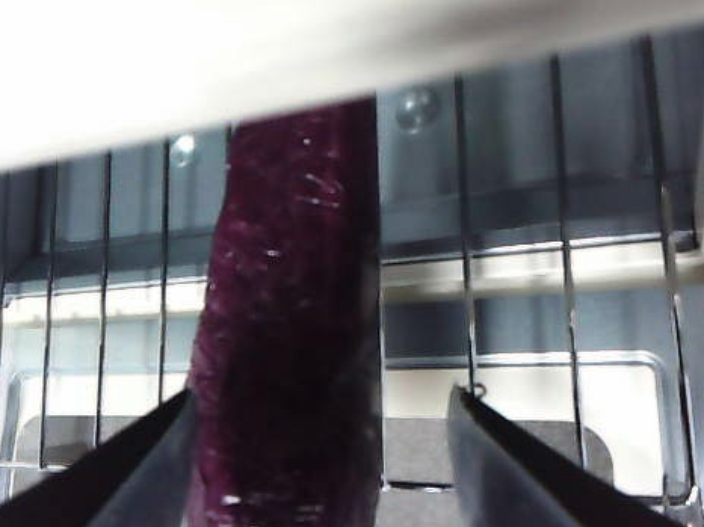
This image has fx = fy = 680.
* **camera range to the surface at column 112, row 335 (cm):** 25.3
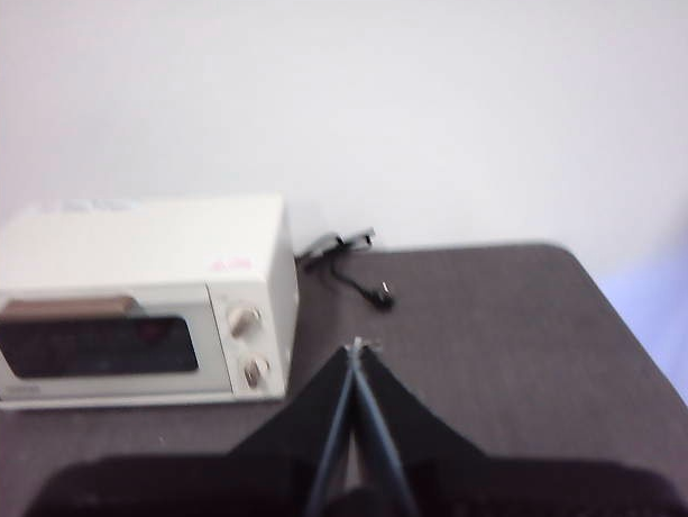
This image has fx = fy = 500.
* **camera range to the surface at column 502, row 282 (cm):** 85.7
